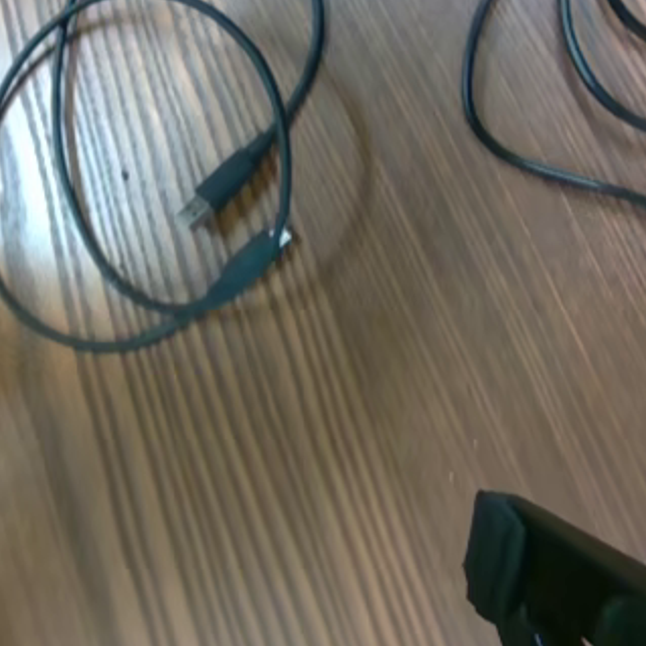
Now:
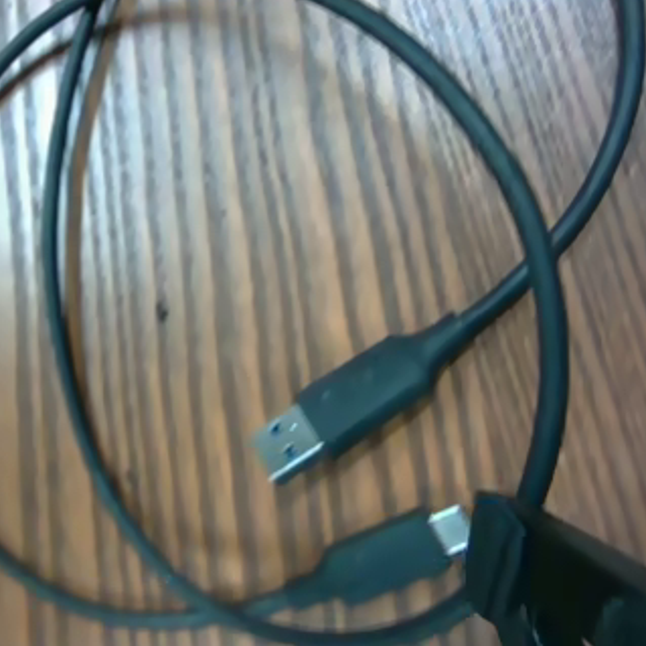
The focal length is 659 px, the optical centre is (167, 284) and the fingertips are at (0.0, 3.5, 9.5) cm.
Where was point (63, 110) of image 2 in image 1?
[56, 83]
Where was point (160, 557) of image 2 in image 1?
[142, 297]
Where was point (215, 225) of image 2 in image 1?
[145, 124]
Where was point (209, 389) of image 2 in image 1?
[156, 208]
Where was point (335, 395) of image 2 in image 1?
[213, 183]
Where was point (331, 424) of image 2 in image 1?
[213, 196]
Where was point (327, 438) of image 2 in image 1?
[212, 201]
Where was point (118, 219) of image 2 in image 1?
[94, 133]
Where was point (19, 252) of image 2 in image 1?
[42, 165]
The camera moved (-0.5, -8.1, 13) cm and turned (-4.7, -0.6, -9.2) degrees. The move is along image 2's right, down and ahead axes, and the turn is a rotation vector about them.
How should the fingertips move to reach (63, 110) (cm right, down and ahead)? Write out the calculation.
In image 1: (56, 83)
Lens distortion: small
With the camera's turn undone = (56, 83) rotated by (4.7, 0.6, 9.2) degrees = (99, 8)
Disparity in y = 8 - 110 = -102 px
Pixels from centre = 8 - 284 = -276 px
Depth = (focal length × move down - pixels from centre × move ahead) / disparity = (659 × (-8.1) - (-276) × 13) / (-102) = (-5337.9 - (-3588)) / (-102) = -1749.9 / (-102) = 17.2 cm
Right of the camera = (x - centre x) × depth / focal length = (63 - 167) × 17.2 / 659 = -2.7 cm
Down from the camera = (y - centre y) × depth / focal length = (110 - 284) × 17.2 / 659 = -4.5 cm
Offset = (right, down, depth) - fingertips = (-2.7, -4.5, 17.2) - (0.0, 3.5, 9.5) = (-2.7, -8.0, 7.7) cm
Between the fingers? no
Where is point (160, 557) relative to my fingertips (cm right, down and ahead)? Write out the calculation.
In image 1: (142, 297)
Lens distortion: small
With the camera's turn undone = (142, 297) rotated by (4.7, 0.6, 9.2) degrees = (151, 240)
Disparity in y = 240 - 557 = -317 px
Pixels from centre = 240 - 284 = -44 px
Depth = (focal length × move down - pixels from centre × move ahead) / disparity = (659 × (-8.1) - (-44) × 13) / (-317) = (-5337.9 - (-572)) / (-317) = -4765.9 / (-317) = 15.0 cm
Right of the camera = (x - centre x) × depth / focal length = (160 - 167) × 15.0 / 659 = -0.2 cm
Down from the camera = (y - centre y) × depth / focal length = (557 - 284) × 15.0 / 659 = 6.2 cm
Offset = (right, down, depth) - fingertips = (-0.2, 6.2, 15.0) - (0.0, 3.5, 9.5) = (-0.2, 2.7, 5.5) cm
Between the fingers? no
